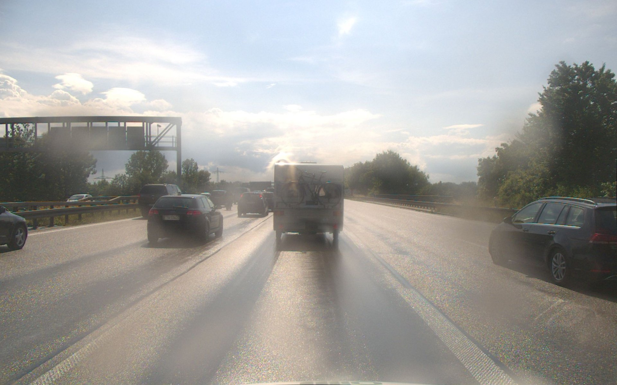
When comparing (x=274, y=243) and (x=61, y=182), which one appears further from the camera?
(x=61, y=182)

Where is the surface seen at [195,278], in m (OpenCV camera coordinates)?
(-2.04, 1.46, 8.94)

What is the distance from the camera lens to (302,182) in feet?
51.3

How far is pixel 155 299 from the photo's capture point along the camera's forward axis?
7.17 meters

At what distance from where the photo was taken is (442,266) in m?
10.7

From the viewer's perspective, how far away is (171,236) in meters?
14.6

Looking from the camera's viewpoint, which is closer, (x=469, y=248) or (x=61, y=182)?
(x=469, y=248)

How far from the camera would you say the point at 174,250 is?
13.6 metres

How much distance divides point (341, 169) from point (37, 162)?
6291 centimetres

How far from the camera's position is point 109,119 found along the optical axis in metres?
47.6

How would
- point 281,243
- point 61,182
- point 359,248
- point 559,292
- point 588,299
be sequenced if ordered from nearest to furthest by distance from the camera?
1. point 588,299
2. point 559,292
3. point 359,248
4. point 281,243
5. point 61,182

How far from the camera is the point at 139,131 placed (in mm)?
48524

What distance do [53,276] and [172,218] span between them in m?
5.50

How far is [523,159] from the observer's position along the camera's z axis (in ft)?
121

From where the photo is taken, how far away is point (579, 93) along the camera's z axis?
2906 cm

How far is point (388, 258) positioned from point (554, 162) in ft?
73.5

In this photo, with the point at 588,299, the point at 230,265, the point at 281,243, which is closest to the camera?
the point at 588,299

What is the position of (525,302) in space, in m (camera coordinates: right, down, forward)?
(2.96, 1.50, 7.25)

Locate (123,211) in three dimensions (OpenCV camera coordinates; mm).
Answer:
(-11483, 1303, 31340)

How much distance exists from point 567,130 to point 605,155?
2.72 metres

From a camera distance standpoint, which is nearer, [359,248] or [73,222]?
[359,248]

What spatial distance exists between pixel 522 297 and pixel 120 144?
45934 mm

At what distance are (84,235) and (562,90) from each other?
25952mm
